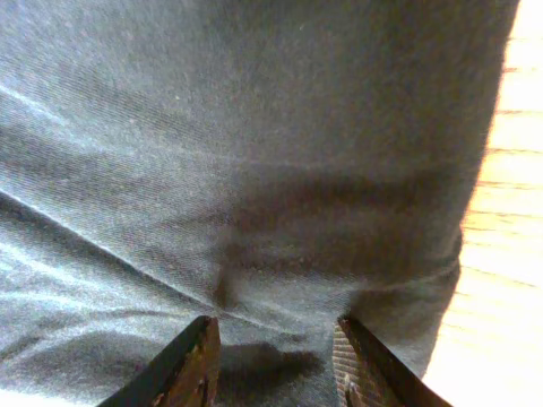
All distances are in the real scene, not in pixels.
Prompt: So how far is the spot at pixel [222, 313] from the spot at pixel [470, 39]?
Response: 4.0 in

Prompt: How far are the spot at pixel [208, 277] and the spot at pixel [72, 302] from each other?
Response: 2.4 in

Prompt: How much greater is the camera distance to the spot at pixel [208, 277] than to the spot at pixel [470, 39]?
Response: 1.6 in

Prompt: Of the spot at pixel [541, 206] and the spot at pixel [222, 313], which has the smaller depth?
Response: the spot at pixel [541, 206]

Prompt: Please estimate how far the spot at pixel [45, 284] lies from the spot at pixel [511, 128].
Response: 6.1 in

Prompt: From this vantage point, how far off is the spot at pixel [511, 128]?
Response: 3.3 in

